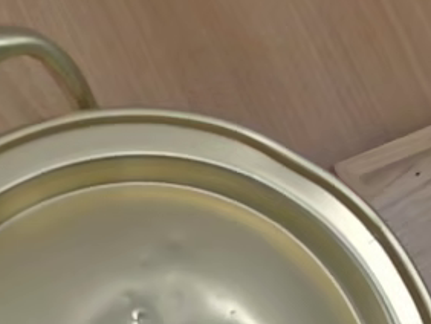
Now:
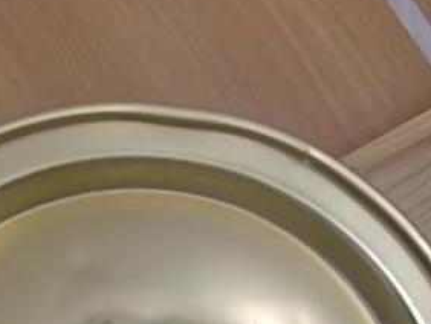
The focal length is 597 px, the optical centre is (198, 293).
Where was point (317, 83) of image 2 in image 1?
[410, 58]
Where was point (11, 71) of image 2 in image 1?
[137, 13]
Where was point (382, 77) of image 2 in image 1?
out of view
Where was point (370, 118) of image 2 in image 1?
out of view
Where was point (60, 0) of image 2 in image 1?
out of view
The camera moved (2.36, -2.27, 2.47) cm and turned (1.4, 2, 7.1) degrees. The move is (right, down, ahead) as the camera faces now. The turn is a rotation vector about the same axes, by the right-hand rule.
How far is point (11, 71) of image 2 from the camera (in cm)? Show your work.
In image 1: (137, 13)
Lens distortion: small
With the camera's turn undone = (137, 13) rotated by (-1.4, -2, -7.1) degrees = (84, 40)
Disparity in x = 84 - 11 = 73 px
Pixels from centre = 84 - 198 = -114 px
Depth = (focal length * move right - pixels from centre * move ahead) / disparity = (597 * 2.36 - (-114) * 2.47) / 73 = (1408.92 - (-281.58)) / 73 = 1690.5 / 73 = 23.2 cm
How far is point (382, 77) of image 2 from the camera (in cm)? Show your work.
In image 1: out of view, so can't triangulate
Depth ≈ 25.6 cm
